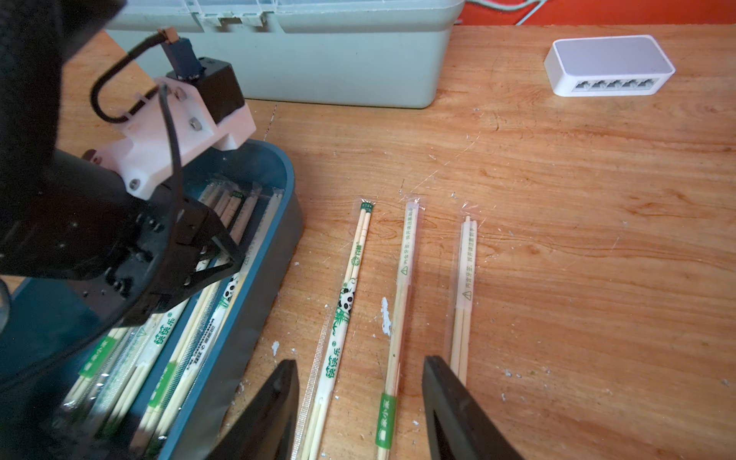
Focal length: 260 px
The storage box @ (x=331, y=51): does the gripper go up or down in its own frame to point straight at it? up
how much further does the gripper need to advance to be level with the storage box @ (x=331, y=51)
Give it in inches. 9.7
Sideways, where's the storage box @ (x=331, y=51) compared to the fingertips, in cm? 3.3 to the left
